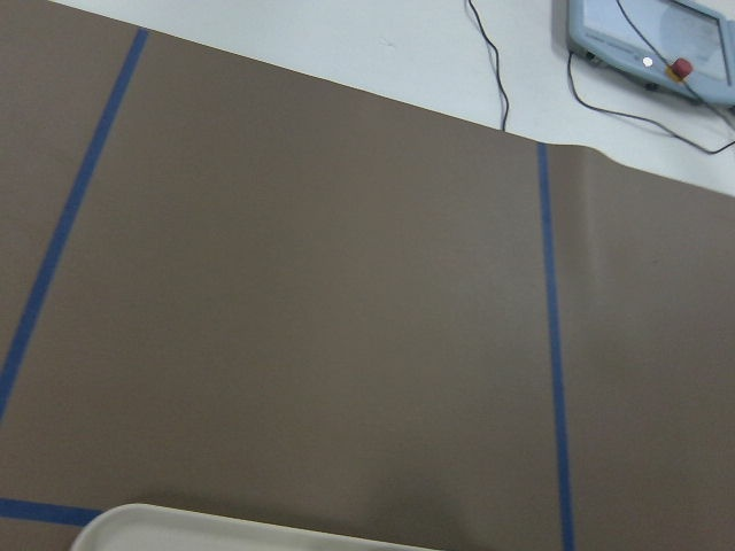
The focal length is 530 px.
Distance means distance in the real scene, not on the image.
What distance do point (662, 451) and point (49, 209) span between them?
499mm

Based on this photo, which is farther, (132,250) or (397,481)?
(132,250)

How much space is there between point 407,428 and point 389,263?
0.427 ft

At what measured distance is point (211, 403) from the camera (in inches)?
14.28

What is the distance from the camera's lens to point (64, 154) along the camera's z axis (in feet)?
1.363

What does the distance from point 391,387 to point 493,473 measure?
0.308 ft

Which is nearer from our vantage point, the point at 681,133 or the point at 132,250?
the point at 132,250

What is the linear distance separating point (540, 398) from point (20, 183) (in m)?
0.426

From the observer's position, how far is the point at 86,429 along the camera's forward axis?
1.119ft

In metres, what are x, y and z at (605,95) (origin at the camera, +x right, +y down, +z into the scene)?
(0.326, -0.250, 0.731)

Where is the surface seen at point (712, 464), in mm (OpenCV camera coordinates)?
(269, 145, 415)

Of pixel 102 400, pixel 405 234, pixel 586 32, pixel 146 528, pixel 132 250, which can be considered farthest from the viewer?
pixel 586 32

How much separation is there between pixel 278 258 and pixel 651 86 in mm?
607

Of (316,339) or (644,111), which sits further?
(644,111)

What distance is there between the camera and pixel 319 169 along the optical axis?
0.455 meters

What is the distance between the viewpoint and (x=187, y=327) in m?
0.380

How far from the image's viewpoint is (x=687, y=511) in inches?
15.59

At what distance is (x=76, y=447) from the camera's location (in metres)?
0.336

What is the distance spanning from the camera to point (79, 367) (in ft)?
1.166

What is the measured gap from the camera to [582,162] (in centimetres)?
51.6

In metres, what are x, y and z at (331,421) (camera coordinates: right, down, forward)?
(-0.026, 0.100, 0.373)

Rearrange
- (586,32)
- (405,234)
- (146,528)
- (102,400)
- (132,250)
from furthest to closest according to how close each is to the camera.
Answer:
(586,32) → (405,234) → (132,250) → (102,400) → (146,528)

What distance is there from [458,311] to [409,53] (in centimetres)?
40.6
